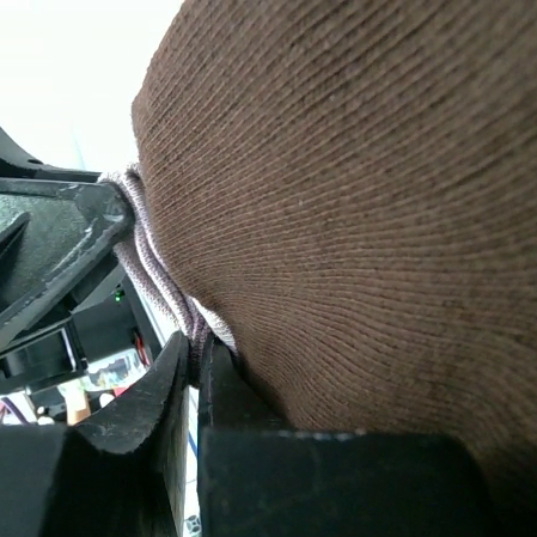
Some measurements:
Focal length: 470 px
- How far from the camera would you say the dark brown fabric sock is?
1. 0.06 m
2. 0.14 m
- 1.
- The dark brown fabric sock is on the left or the right of the end effector?
1. right
2. left
- 1.
